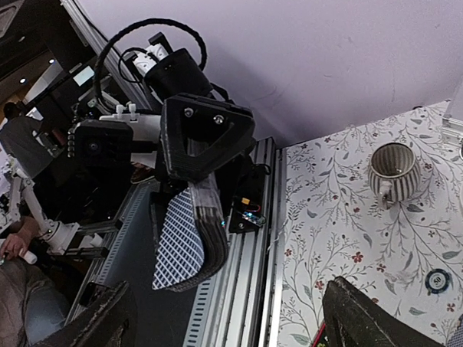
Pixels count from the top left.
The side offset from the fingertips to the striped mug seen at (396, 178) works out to 0.271 m right.
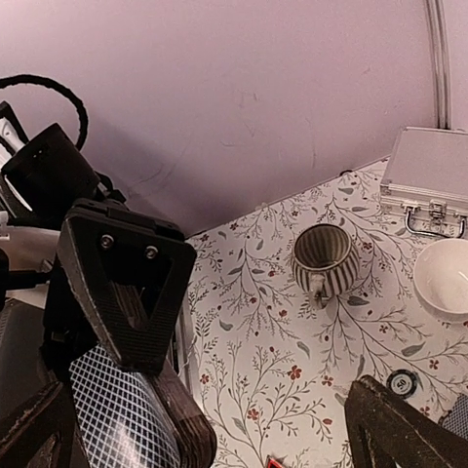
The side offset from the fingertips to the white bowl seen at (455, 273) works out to 0.340 m right.
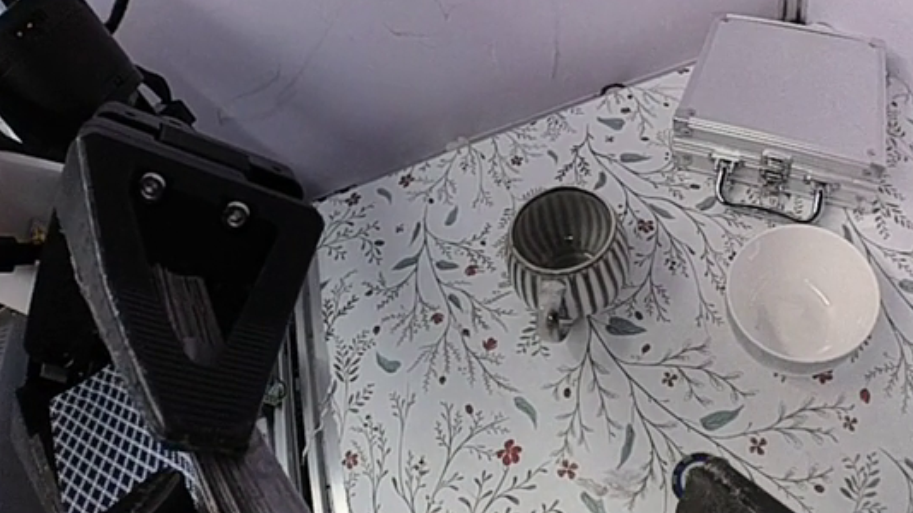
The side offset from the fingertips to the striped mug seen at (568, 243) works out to 0.113 m right.
